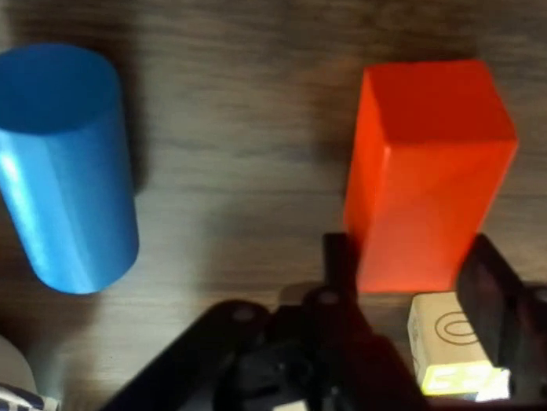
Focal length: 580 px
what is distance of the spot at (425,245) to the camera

It's roughly 14.6cm from the lens.

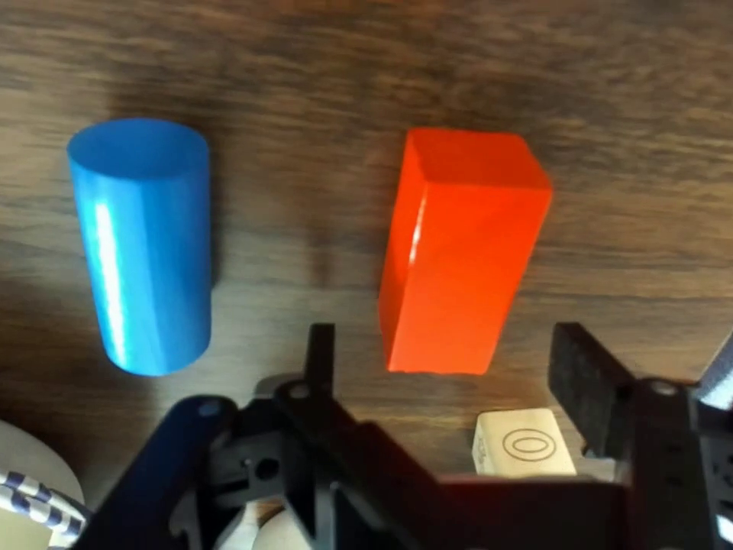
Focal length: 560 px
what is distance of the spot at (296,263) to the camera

It's roughly 16.5cm from the lens.

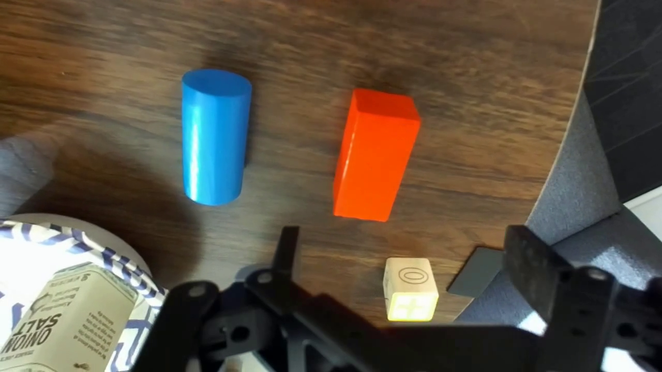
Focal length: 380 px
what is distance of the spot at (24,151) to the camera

It's roughly 20.4cm from the lens.

